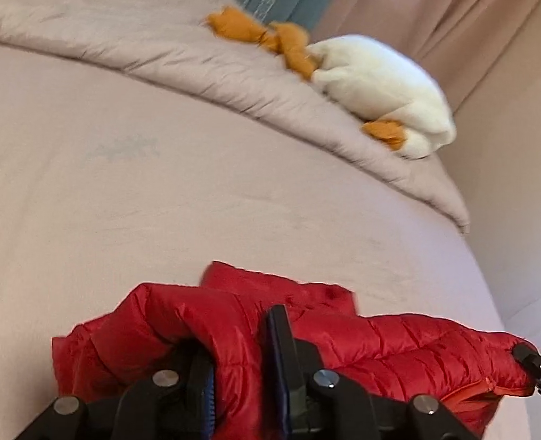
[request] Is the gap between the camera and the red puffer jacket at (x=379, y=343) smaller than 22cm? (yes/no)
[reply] yes
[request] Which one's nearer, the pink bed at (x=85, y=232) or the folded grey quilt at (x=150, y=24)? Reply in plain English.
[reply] When the pink bed at (x=85, y=232) and the folded grey quilt at (x=150, y=24) are compared by distance to the camera, the closer is the pink bed.
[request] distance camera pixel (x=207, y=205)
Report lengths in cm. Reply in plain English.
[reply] The range from the camera to pixel (x=207, y=205) is 42cm.
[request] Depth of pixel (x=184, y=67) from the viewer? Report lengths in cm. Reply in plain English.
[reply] The camera sees pixel (x=184, y=67) at a depth of 56cm.
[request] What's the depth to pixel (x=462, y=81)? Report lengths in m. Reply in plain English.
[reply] The depth of pixel (x=462, y=81) is 1.32m.
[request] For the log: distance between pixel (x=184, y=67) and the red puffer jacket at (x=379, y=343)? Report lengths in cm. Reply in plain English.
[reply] The direct distance between pixel (x=184, y=67) and the red puffer jacket at (x=379, y=343) works out to 59cm.
